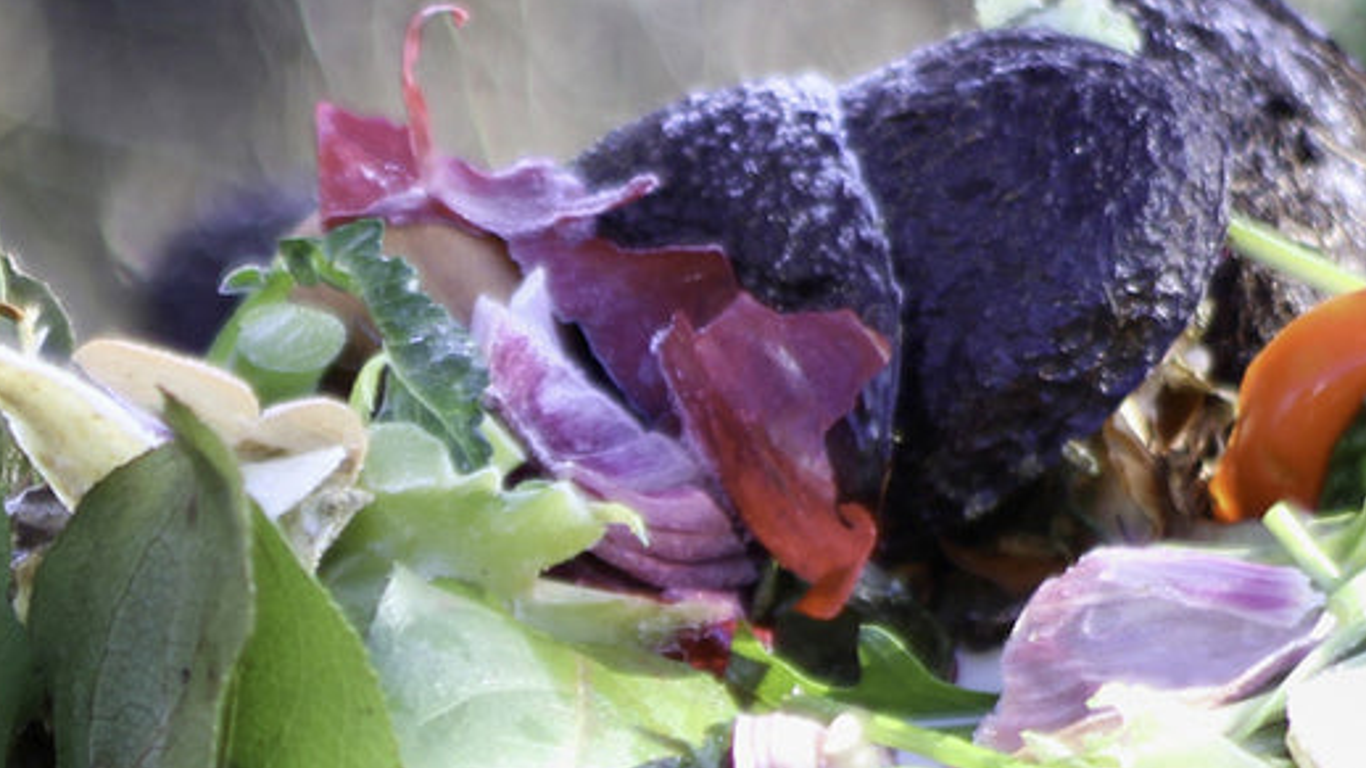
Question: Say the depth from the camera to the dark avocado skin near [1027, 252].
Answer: Close to 44.3cm.

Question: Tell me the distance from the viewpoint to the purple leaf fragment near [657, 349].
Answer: That's 44.2cm.

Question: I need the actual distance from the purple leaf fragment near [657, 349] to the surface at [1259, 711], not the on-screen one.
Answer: Estimated: 9.9cm.

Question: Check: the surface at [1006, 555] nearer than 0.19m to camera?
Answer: no

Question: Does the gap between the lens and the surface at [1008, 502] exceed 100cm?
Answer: no

